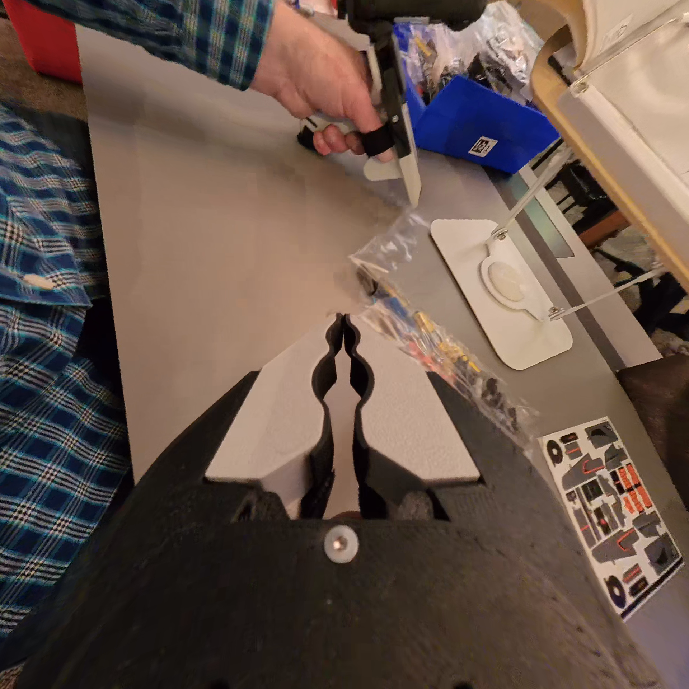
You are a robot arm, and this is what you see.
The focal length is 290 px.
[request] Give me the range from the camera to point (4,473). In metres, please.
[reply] 0.154 metres
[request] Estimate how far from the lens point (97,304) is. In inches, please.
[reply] 9.2 inches
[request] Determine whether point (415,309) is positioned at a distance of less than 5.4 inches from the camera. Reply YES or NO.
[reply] NO
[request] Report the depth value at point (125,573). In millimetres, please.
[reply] 49 millimetres
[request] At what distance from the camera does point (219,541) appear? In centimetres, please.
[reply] 4.9 centimetres
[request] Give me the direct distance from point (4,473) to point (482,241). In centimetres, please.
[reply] 51.8 centimetres
